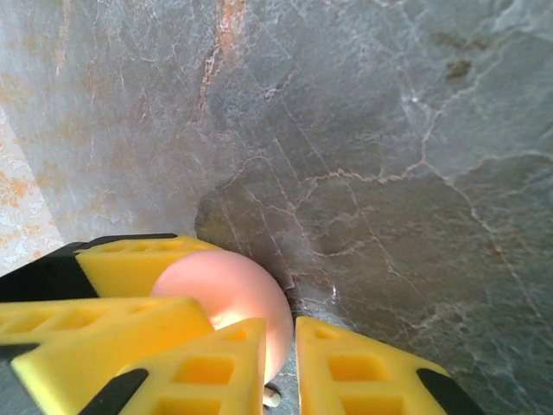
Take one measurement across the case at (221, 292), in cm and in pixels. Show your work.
Actual span ~ 4.5 cm
Edge pixels: (180, 259), (290, 347)
Apparent span = sqrt((290 - 180)**2 + (347 - 259)**2) = 141 px
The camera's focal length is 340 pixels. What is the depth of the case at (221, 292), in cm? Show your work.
Distance from the camera = focal length * actual span / apparent span = 340 * 4.5 / 141 = 10.9 cm
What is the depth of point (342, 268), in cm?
8.7
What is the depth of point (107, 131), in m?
0.18
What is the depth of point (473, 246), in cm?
6.0
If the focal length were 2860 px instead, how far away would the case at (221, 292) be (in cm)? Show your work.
Distance from the camera = focal length * actual span / apparent span = 2860 * 4.5 / 141 = 91.3 cm
